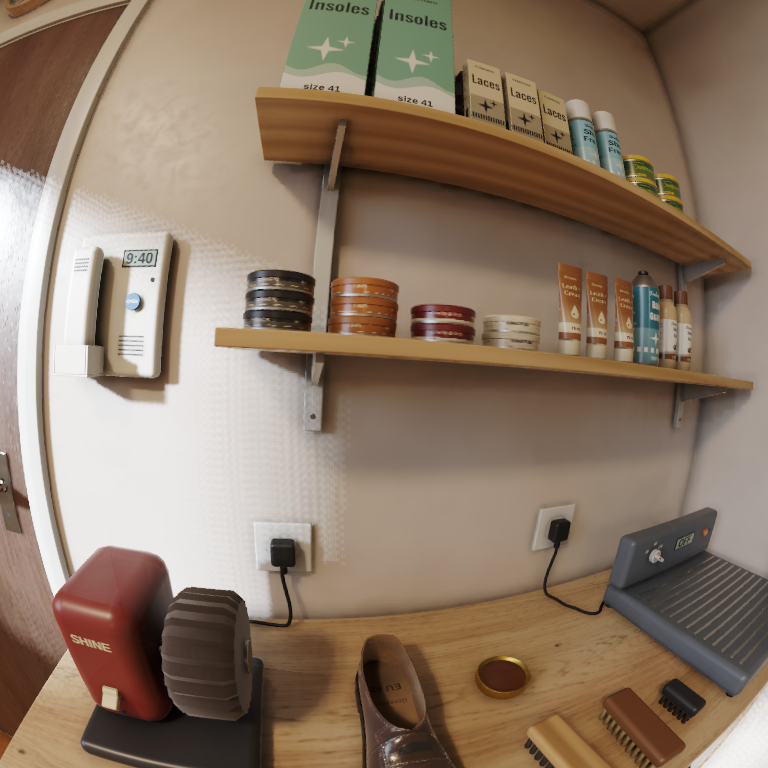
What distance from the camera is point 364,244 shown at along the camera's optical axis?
49.6cm

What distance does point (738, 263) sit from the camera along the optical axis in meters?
0.511

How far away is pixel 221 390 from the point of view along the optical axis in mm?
469

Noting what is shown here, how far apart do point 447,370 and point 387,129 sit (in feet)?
1.106

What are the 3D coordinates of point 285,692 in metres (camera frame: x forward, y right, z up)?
(0.346, -0.124, -0.390)

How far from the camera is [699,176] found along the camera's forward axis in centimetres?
62.5

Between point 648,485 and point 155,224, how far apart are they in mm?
1046

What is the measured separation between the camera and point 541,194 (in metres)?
0.485

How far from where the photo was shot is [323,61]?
12.72 inches

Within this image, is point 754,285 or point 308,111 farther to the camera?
point 754,285

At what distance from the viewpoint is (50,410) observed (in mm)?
407

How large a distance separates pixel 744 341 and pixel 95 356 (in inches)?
47.94

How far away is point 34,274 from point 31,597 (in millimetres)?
597

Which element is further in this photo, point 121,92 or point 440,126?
point 121,92

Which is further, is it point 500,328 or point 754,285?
point 754,285

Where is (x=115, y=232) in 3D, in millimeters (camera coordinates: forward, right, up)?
(414, -392, 221)

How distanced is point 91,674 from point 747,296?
1.266 metres

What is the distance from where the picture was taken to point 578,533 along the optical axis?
24.46 inches

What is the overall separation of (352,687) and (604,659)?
37.5 centimetres

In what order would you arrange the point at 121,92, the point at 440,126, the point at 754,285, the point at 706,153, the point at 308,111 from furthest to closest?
the point at 706,153, the point at 754,285, the point at 121,92, the point at 440,126, the point at 308,111

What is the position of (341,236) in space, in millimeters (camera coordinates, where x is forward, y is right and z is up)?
(488, -59, 205)

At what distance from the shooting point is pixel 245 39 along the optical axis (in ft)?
1.375

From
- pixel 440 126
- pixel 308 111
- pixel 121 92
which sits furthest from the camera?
pixel 121 92
